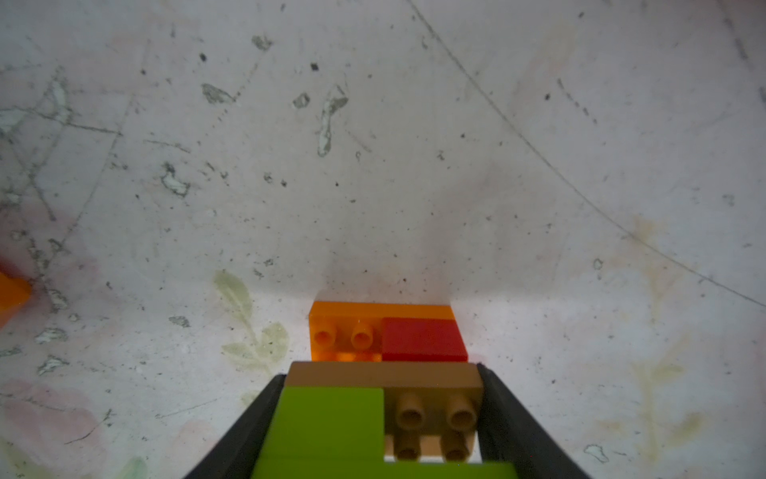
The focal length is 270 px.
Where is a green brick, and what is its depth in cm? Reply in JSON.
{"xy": [328, 421], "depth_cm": 7.4}
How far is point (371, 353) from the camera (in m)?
0.117
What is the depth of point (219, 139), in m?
0.102
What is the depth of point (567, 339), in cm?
12.8
